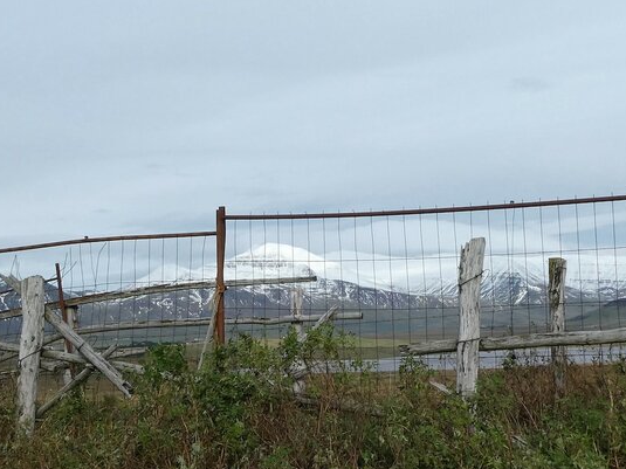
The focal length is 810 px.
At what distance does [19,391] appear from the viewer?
25.5ft

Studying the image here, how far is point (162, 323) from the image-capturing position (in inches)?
421

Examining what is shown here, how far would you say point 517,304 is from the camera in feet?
27.0

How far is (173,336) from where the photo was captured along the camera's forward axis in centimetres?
1045

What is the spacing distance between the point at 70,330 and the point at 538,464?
4949 millimetres

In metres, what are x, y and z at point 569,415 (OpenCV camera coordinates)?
(2.08, 1.47, 6.49)

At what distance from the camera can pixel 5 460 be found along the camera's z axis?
5879mm

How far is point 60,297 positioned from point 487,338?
5.76 m

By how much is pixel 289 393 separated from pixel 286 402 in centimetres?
11

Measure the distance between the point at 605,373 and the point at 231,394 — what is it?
360cm

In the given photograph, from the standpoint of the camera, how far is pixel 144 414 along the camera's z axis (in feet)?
19.2

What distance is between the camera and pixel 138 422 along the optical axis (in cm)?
563

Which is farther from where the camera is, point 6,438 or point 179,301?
point 179,301

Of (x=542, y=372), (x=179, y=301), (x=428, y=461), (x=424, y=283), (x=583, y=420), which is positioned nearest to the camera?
(x=428, y=461)

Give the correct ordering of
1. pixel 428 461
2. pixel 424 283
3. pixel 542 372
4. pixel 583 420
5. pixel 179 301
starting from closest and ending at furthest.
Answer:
pixel 428 461
pixel 583 420
pixel 542 372
pixel 424 283
pixel 179 301

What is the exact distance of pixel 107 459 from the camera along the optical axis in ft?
16.9

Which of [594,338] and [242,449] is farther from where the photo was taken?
[594,338]

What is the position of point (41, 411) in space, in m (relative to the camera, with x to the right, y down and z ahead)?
(-2.60, 1.70, 7.80)

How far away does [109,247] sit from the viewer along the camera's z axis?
931 cm

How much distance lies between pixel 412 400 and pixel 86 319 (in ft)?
20.2

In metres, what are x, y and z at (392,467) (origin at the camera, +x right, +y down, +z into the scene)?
(0.50, 1.47, 5.07)

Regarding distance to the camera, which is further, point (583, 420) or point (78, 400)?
point (78, 400)

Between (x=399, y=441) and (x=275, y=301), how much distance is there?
171 inches
